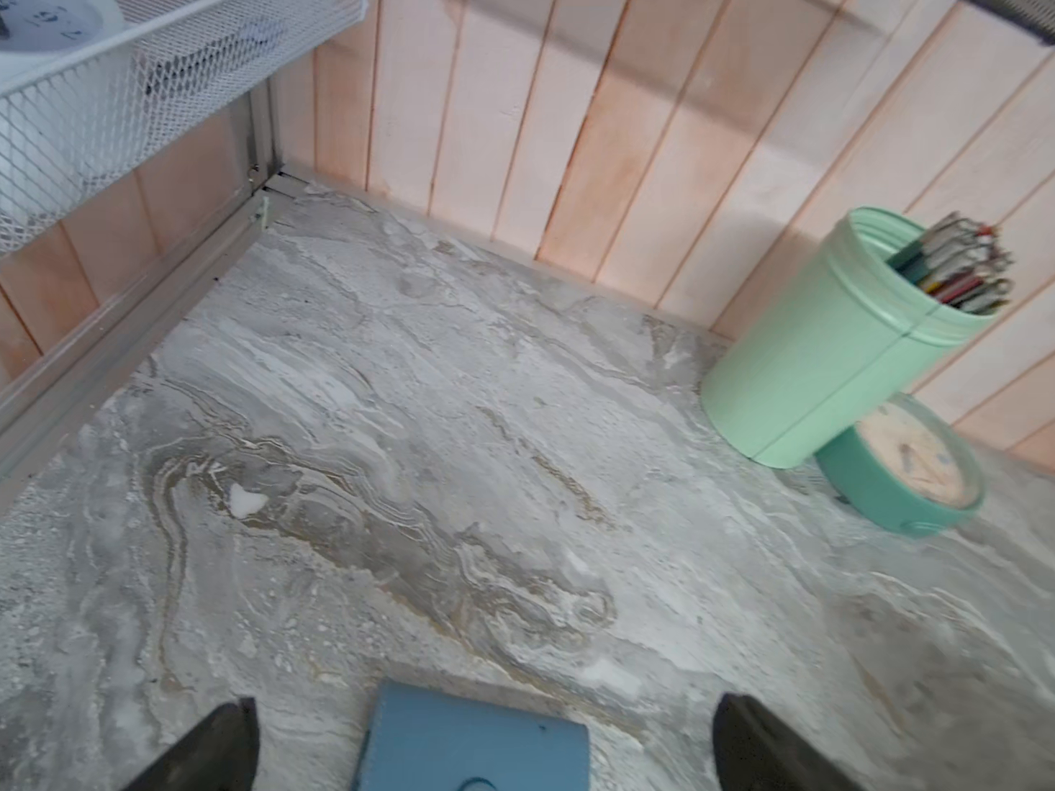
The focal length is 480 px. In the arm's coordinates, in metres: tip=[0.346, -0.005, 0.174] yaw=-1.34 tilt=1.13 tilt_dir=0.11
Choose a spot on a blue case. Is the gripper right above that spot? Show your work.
Blue case: at (465, 771)
Spot straight below the gripper: (401, 778)
Gap right in the picture ≈ 0.029 m
Gap up in the picture ≈ 0.004 m
Picture right, in the arm's axes = (cos(yaw), sin(yaw)) = (cos(-1.34), sin(-1.34)) = (0.229, -0.973)
Picture up, in the arm's axes = (-sin(yaw), cos(yaw)) = (0.973, 0.229)
Move = gap right * picture right + gap up * picture up = 0.029 * (0.229, -0.973) + 0.004 * (0.973, 0.229) = (0.011, -0.027) m
Target = tip + move = (0.346, -0.005) + (0.011, -0.027) = (0.357, -0.032) m
Distance to move = sqrt(0.011^2 + (-0.027)^2) = 0.029 m
Lined up (within 0.02 m)? 0.029 >= 0.02, so no
